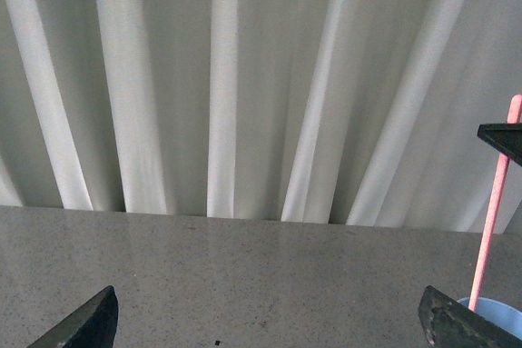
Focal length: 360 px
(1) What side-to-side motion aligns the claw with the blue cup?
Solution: Right 249 mm.
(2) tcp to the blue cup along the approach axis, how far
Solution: Roughly 176 mm.
